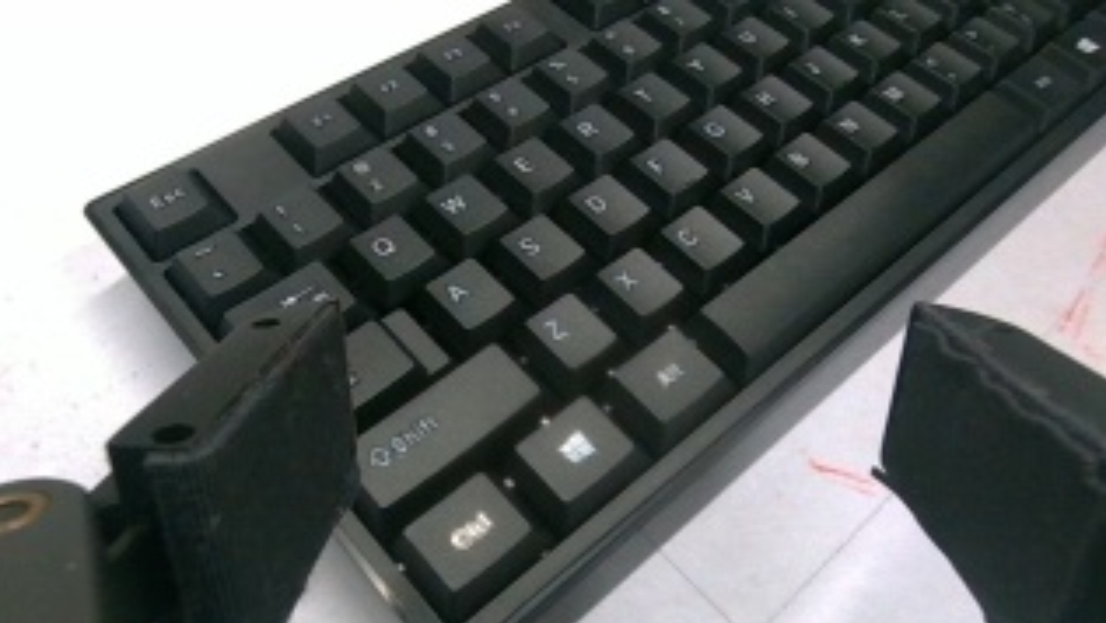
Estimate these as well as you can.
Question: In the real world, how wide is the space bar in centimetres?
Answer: 1.7 centimeters

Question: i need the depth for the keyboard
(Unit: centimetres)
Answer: 16.3 centimeters

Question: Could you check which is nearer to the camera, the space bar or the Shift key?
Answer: the Shift key

